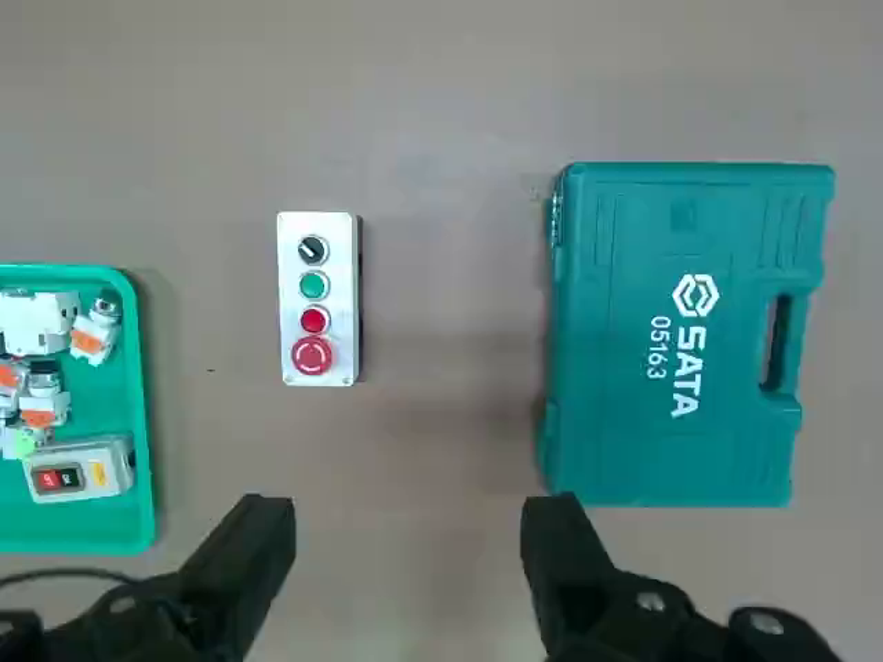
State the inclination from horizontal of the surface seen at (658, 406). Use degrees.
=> approx. 0 degrees
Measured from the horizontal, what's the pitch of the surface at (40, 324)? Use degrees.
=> approx. 5 degrees
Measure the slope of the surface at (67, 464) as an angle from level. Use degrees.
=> approx. 7 degrees
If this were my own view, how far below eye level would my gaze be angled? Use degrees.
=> approx. 79 degrees
